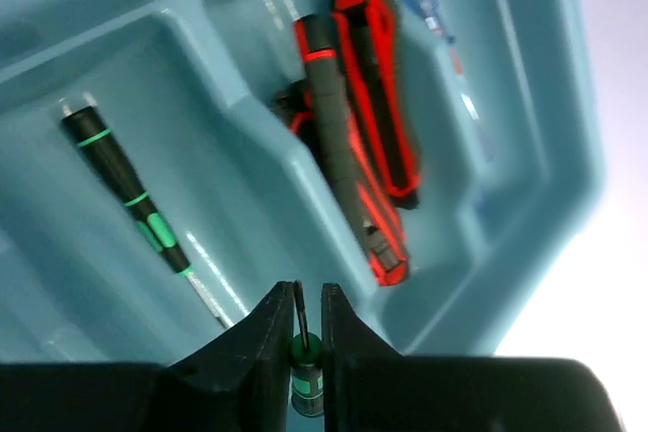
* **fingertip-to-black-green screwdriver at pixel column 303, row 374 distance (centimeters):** 3.4
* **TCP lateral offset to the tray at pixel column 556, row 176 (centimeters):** right: 21.2
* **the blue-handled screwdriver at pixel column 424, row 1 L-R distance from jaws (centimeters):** right: 8.1
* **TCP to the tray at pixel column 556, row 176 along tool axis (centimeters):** 19.7
